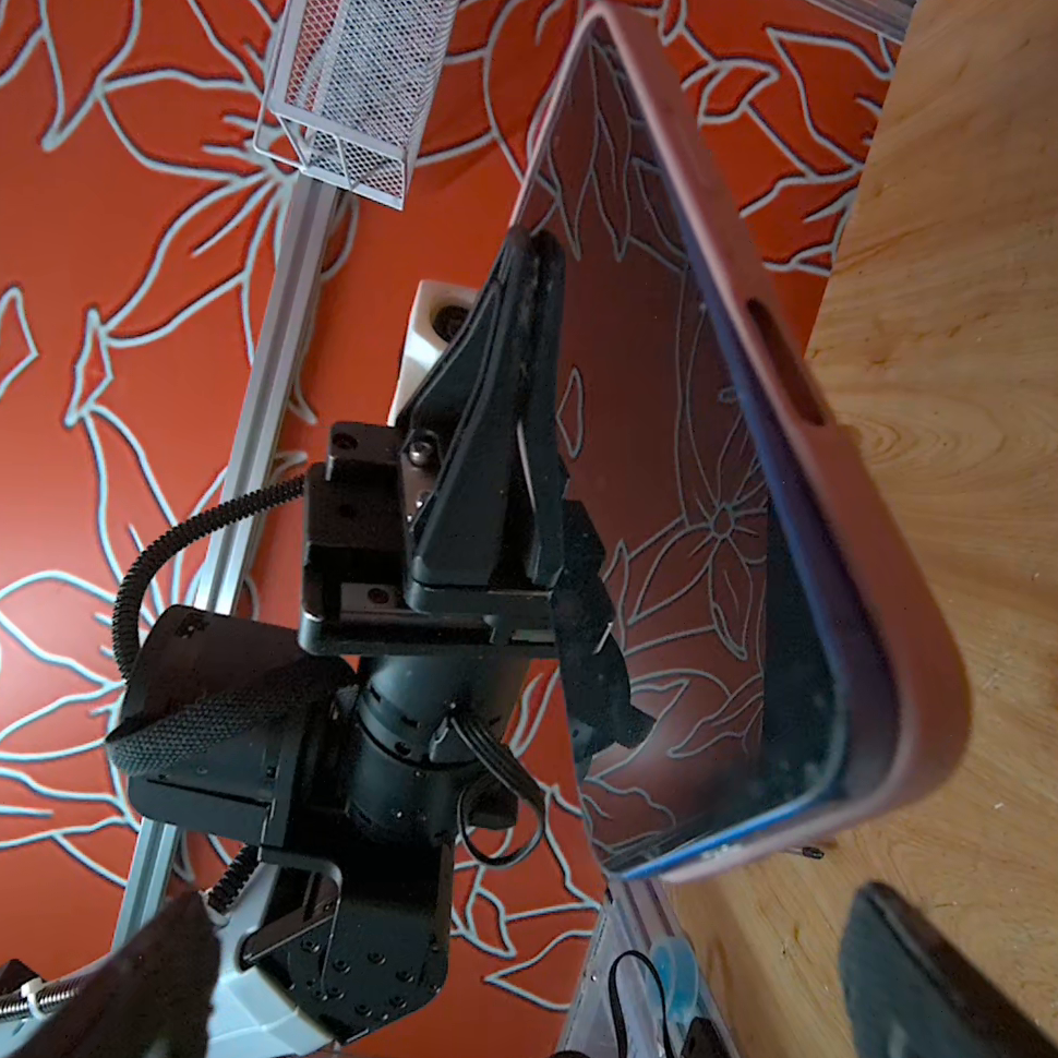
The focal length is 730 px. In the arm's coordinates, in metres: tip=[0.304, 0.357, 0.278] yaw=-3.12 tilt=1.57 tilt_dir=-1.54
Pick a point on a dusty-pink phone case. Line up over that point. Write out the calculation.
Dusty-pink phone case: at (915, 697)
Where the gripper would land: right of the image
Offset right in the image ~ 0.046 m (measured in the arm's xy plane; from this camera angle, the point appears left of the landing spot)
Offset up in the image ~ 0.001 m
Image right, in the arm's axes = (cos(yaw), sin(yaw)) = (cos(-3.12), sin(-3.12)) = (-1.000, -0.022)
Image up, in the arm's axes = (-sin(yaw), cos(yaw)) = (0.022, -1.000)
Move = offset right * image right + offset up * image up = 0.046 * (-1.000, -0.022) + 0.001 * (0.022, -1.000) = (-0.046, -0.002) m
New position = tip + move = (0.304, 0.357) + (-0.046, -0.002) = (0.258, 0.355) m
Distance to move = sqrt((-0.046)**2 + (-0.002)**2) = 0.046 m
Lined up to begin with (within 0.02 m)? 0.046 >= 0.02, so no
